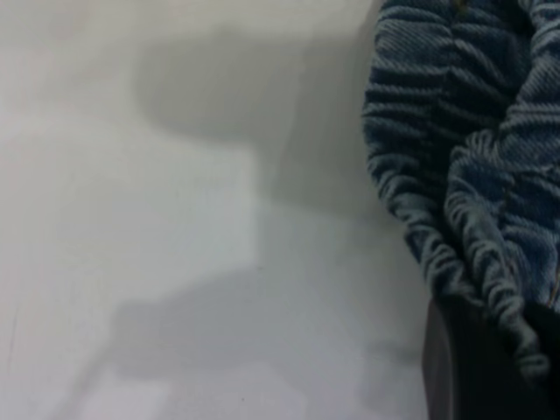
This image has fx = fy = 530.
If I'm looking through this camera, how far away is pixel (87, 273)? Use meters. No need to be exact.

0.17 meters

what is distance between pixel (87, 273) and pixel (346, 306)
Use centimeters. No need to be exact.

8 centimeters

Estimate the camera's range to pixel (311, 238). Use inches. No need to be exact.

7 inches

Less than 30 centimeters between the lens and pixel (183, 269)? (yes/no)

Yes

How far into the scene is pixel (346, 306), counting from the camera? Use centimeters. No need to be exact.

17 centimeters

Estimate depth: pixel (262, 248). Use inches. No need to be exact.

7 inches

